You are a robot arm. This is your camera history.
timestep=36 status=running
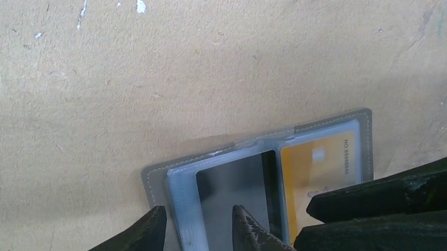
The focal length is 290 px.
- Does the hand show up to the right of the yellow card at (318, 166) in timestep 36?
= no
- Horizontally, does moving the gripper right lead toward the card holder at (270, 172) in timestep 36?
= yes
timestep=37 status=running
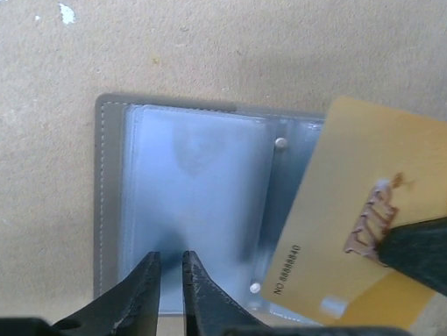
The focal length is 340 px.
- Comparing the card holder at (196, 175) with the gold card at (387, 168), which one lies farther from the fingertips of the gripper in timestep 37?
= gold card
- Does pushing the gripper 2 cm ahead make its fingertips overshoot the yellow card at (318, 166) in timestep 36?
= no
